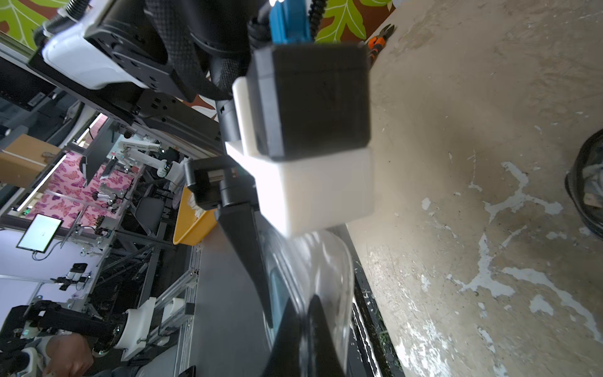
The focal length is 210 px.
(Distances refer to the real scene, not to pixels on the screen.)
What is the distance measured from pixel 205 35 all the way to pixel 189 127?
0.271 metres

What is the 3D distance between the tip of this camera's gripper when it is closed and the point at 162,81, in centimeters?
18.6

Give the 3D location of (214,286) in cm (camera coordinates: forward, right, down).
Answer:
(60.9, -24.7, 26.6)

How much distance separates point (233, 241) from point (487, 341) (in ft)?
0.897

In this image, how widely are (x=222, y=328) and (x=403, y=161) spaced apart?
53.4 cm

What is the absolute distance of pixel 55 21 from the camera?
0.209 meters

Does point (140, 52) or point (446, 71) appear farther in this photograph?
point (446, 71)

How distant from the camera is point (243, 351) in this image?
437 mm

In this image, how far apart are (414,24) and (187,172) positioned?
1.852 ft

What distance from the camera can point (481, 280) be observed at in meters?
0.235

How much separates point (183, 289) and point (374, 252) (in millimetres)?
685

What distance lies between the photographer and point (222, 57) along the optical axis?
5.00 inches

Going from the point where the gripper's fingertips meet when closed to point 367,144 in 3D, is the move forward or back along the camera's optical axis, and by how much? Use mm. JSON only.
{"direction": "back", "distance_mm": 35}

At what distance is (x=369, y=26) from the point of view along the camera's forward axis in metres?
0.593

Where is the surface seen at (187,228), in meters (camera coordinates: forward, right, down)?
(0.801, -0.428, 0.143)

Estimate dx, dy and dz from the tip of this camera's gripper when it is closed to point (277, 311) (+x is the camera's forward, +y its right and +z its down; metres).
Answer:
(0.030, -0.014, 0.018)

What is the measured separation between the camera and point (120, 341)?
2.154 feet

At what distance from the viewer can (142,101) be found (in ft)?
1.075

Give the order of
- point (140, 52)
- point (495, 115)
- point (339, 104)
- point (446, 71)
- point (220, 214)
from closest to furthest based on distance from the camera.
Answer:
point (339, 104) → point (220, 214) → point (140, 52) → point (495, 115) → point (446, 71)

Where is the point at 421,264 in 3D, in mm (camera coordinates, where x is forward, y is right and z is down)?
(281, 161, 96)

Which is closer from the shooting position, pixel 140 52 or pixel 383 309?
pixel 140 52

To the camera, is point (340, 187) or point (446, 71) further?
point (446, 71)

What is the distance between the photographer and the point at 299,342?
69mm

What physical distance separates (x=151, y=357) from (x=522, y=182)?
1040mm

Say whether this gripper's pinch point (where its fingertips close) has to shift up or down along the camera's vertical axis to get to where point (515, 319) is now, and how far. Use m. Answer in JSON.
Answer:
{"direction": "down", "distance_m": 0.071}

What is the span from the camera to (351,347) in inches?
11.82

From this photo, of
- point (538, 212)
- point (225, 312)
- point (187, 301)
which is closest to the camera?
point (538, 212)
